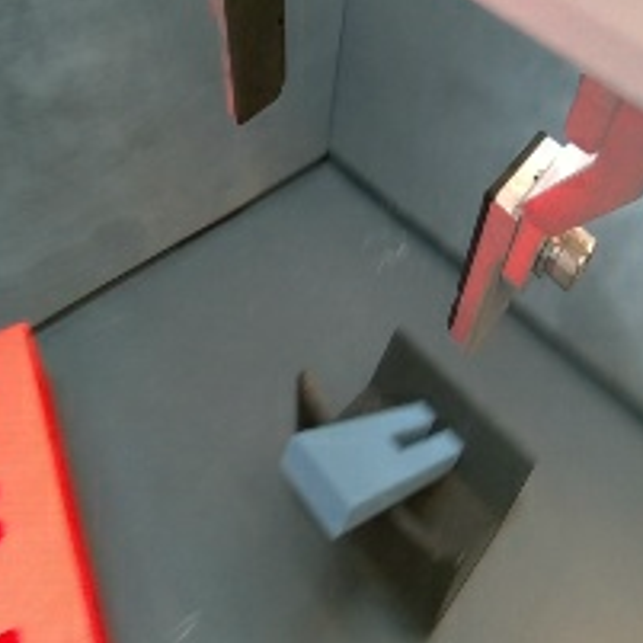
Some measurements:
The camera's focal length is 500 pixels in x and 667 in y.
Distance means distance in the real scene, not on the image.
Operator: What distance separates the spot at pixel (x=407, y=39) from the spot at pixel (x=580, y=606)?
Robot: Around 42.8 centimeters
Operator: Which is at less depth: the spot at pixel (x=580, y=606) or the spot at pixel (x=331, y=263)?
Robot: The spot at pixel (x=580, y=606)
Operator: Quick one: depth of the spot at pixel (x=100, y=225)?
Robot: Around 43.2 centimeters
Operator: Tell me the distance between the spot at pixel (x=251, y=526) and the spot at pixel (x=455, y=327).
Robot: Around 24.1 centimeters
